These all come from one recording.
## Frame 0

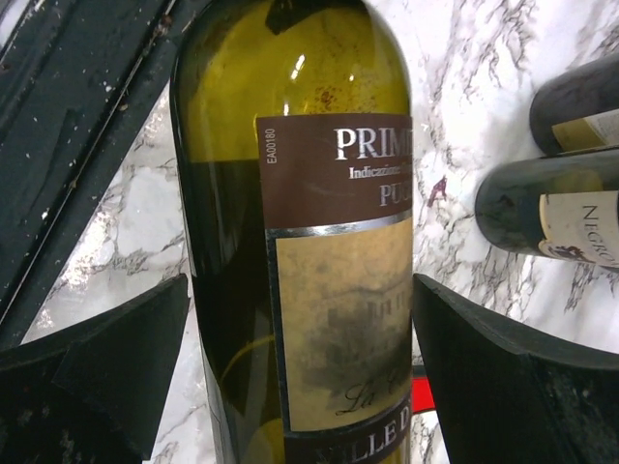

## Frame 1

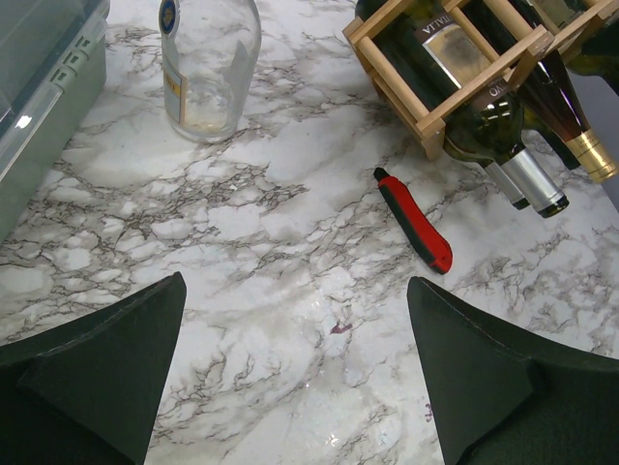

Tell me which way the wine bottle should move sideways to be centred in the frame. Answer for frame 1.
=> left
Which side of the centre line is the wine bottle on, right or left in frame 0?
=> right
